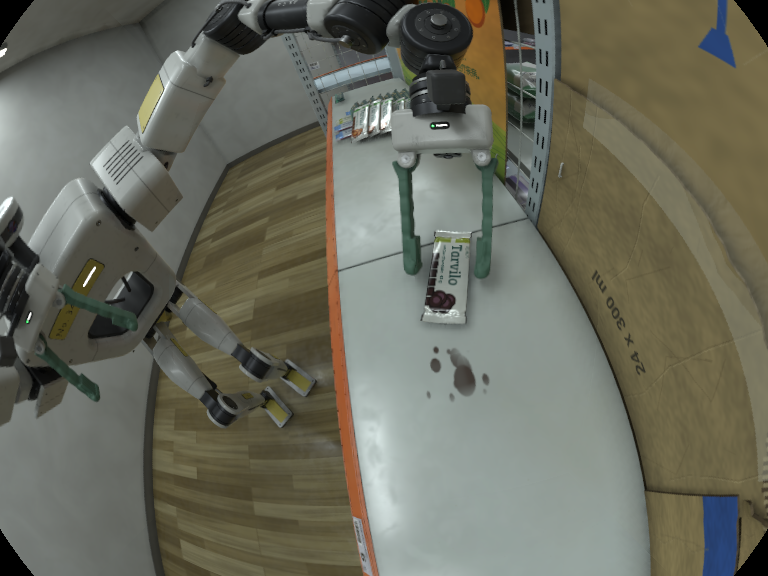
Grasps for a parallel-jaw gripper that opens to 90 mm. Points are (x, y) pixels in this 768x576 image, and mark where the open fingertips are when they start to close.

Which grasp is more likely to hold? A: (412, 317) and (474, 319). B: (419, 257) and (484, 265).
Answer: B

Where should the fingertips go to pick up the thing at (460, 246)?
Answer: [[421, 272], [478, 275]]

